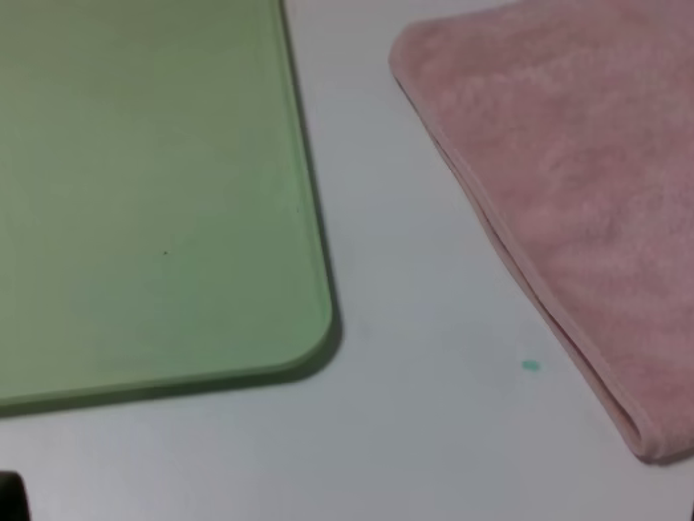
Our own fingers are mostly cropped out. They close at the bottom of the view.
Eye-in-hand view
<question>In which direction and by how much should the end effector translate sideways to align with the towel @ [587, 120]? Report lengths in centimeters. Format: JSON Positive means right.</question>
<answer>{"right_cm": 12.9}</answer>
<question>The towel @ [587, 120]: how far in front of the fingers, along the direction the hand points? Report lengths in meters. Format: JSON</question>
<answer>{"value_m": 0.319}</answer>
